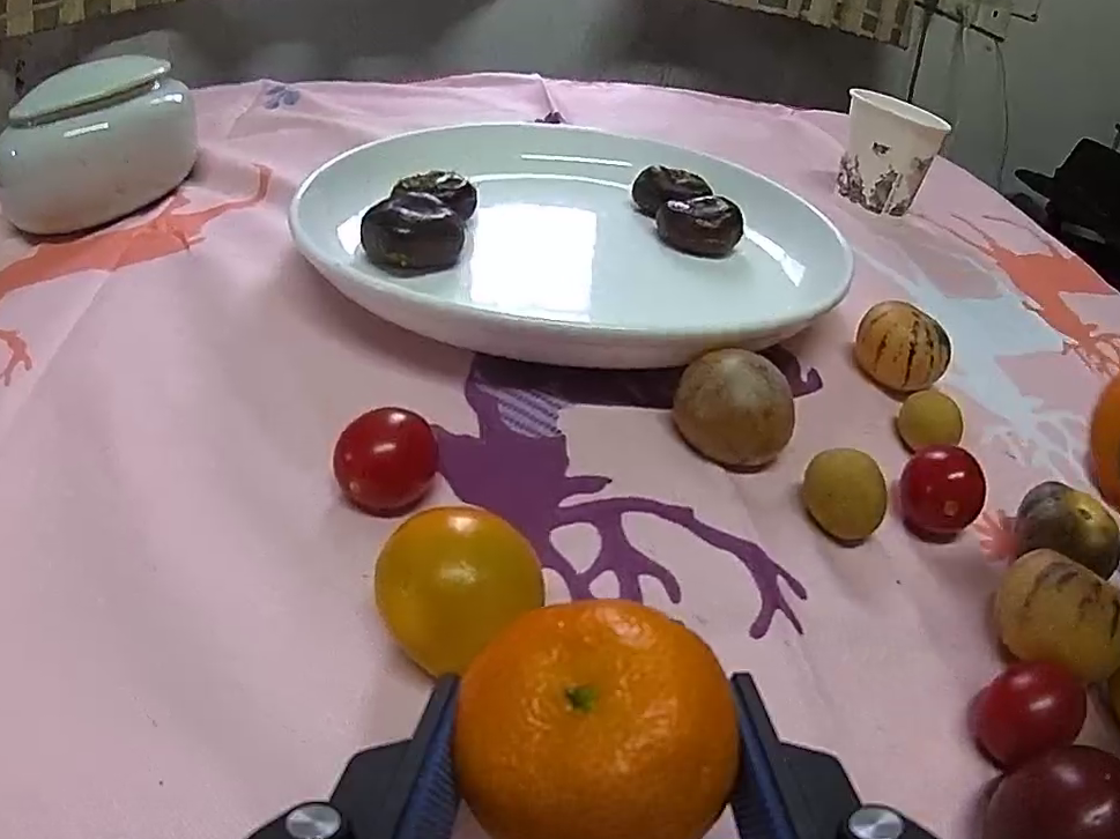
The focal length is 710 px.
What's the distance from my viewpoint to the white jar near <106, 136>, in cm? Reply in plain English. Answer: The camera is separated from the white jar near <106, 136> by 28.3 centimetres.
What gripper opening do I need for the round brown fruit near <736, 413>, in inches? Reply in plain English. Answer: Edge to edge, the round brown fruit near <736, 413> spans 1.5 inches.
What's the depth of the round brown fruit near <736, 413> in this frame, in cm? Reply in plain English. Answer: The round brown fruit near <736, 413> has a depth from the camera of 21.4 centimetres.
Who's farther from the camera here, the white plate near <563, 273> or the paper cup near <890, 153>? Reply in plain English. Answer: Depth comparison of the white plate near <563, 273> and the paper cup near <890, 153>: the farther is the paper cup.
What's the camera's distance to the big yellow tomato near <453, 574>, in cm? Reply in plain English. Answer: The z-distance from the camera to the big yellow tomato near <453, 574> is 14.7 centimetres.
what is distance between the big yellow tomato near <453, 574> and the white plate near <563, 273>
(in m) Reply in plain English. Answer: The big yellow tomato near <453, 574> and the white plate near <563, 273> are 0.194 metres apart.
